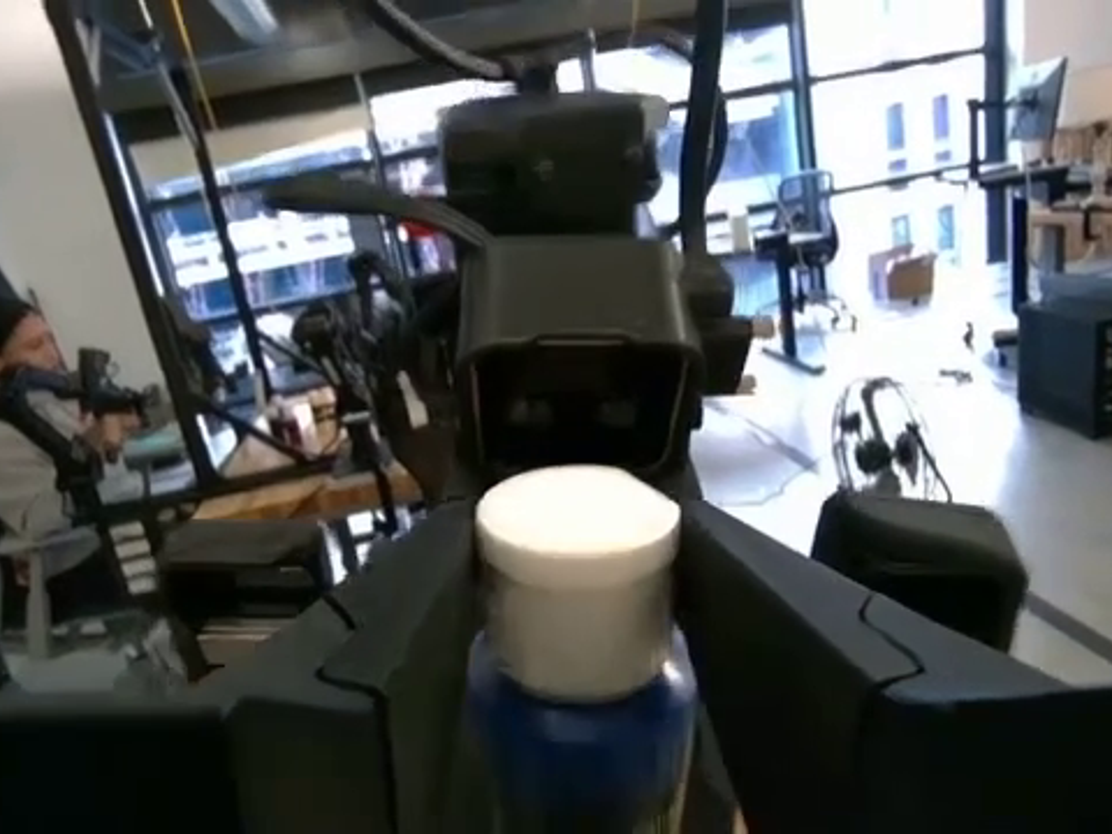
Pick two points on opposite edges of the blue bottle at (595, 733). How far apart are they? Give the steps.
Real span ≈ 2.9 cm
Edge pixels: (478, 733), (691, 733)
Span in pixels = 691 - 478 = 213 px
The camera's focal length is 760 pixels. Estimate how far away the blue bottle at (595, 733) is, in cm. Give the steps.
Distance = focal length · real span / span in pixels = 760 · 2.9 / 213 = 10.3 cm
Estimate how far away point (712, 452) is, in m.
3.455
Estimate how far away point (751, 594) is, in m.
0.078
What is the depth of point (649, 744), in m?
0.099
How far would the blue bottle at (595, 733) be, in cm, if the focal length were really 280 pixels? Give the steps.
Distance = focal length · real span / span in pixels = 280 · 2.9 / 213 = 3.8 cm
